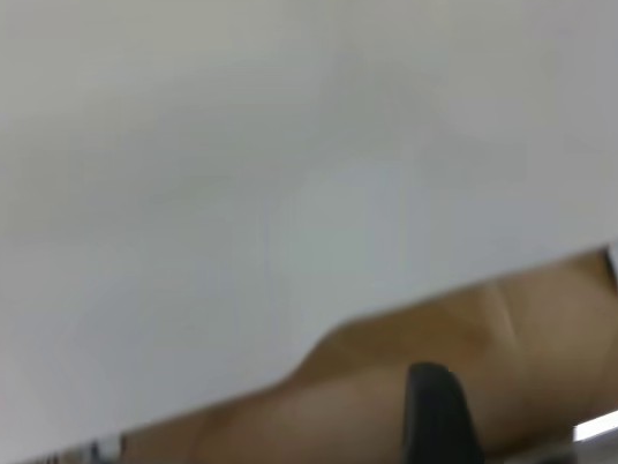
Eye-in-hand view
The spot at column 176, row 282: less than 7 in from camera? nope
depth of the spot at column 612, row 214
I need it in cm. It's about 47.0 cm away.
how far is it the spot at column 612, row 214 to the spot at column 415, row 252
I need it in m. About 0.135 m.
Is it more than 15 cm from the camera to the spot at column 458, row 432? nope
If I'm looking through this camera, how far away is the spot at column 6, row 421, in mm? Maybe 409 mm.
